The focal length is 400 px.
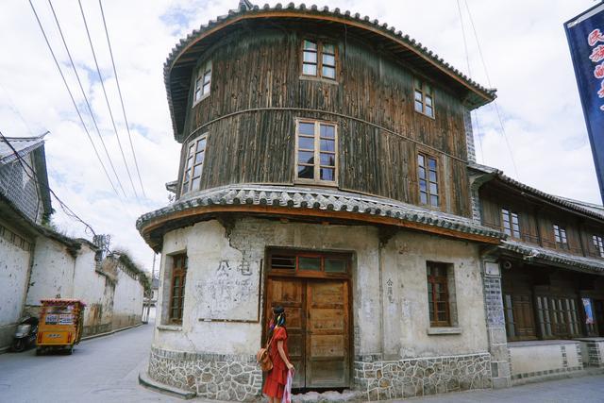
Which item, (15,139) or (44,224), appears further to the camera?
(44,224)

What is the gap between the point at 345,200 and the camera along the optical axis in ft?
29.3

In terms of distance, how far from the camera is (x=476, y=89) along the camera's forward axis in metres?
13.4

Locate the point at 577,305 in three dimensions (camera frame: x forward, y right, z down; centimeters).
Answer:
(1658, 1141, 431)

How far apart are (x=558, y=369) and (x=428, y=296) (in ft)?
21.2

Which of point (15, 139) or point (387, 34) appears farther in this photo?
point (15, 139)

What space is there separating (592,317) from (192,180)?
56.3 ft

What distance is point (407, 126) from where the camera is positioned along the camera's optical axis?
38.8ft

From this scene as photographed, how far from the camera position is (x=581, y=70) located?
683 cm

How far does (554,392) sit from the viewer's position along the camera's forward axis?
34.7 feet

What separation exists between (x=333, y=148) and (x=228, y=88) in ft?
11.1

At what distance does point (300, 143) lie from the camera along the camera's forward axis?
10.1 m

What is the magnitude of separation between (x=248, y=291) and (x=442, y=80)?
9534 millimetres

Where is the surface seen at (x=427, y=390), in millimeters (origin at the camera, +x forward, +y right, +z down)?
(9430, 2972, 4453)

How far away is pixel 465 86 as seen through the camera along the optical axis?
1328 centimetres

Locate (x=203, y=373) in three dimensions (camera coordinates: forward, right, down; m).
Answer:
(8.37, -2.06, 3.60)

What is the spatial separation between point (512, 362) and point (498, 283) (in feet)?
7.66

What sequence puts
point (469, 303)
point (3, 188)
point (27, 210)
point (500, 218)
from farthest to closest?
1. point (27, 210)
2. point (3, 188)
3. point (500, 218)
4. point (469, 303)

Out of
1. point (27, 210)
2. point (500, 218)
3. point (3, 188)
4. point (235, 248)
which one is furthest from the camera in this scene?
point (27, 210)

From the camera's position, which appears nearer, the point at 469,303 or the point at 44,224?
the point at 469,303

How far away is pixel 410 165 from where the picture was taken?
1156cm

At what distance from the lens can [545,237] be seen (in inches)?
653

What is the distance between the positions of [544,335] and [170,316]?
42.3 ft
